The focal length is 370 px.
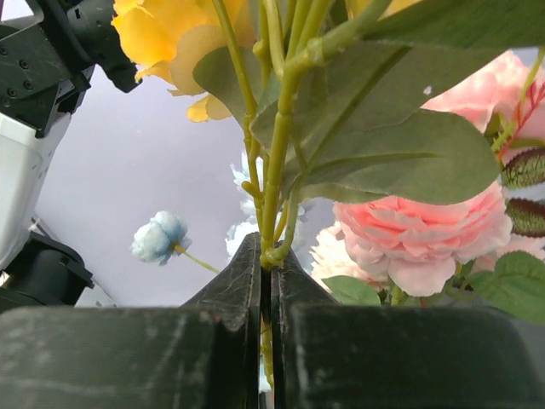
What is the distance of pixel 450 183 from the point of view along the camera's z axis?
102 millimetres

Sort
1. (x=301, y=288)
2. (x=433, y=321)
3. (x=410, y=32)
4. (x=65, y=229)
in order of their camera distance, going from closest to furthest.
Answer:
(x=433, y=321), (x=410, y=32), (x=301, y=288), (x=65, y=229)

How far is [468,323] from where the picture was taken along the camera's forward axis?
0.110ft

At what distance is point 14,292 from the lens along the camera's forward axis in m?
0.355

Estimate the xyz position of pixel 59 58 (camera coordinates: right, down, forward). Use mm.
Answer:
(-143, -98, 246)

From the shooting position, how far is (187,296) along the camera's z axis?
83.0cm

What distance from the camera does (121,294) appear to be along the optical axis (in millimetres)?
805

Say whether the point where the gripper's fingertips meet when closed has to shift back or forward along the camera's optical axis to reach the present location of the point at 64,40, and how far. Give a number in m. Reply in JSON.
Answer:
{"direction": "forward", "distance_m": 0.098}

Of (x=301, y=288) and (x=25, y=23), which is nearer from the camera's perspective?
(x=301, y=288)

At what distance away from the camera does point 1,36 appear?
243 mm

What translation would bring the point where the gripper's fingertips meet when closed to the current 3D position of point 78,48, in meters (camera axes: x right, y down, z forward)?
(-0.133, -0.126, 0.106)

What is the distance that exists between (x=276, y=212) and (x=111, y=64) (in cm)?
22.6

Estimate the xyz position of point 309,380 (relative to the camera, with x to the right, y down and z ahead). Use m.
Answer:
(0.003, 0.015, 0.031)

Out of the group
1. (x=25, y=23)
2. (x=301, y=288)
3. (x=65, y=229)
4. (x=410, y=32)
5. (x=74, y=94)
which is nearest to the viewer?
(x=410, y=32)

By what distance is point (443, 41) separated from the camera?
63 millimetres

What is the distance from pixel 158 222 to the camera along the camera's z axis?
0.389 metres

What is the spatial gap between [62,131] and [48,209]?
0.453m

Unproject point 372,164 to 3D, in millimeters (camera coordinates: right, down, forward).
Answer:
(29, -12, 105)

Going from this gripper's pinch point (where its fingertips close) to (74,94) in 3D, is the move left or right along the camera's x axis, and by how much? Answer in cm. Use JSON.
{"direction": "left", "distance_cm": 15.4}

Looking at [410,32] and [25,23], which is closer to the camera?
[410,32]

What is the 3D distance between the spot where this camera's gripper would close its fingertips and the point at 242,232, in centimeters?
14.3

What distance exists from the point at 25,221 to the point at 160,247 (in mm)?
125

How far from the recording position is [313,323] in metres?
0.034

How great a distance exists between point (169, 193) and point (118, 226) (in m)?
0.124

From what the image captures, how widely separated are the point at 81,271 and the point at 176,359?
1.487 feet

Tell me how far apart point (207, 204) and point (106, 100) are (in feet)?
0.826
